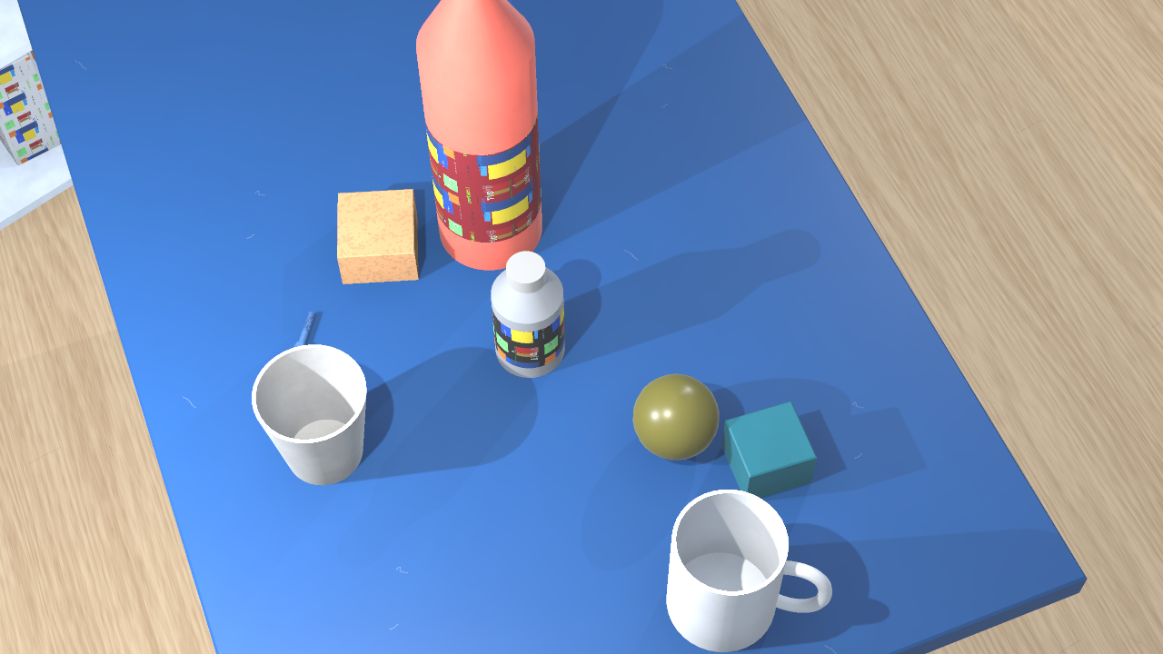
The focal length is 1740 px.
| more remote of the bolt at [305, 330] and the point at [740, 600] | the bolt at [305, 330] |
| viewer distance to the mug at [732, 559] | 1.31 m |
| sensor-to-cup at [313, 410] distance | 1.37 m |
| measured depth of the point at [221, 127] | 1.54 m |
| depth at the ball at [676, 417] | 1.31 m |
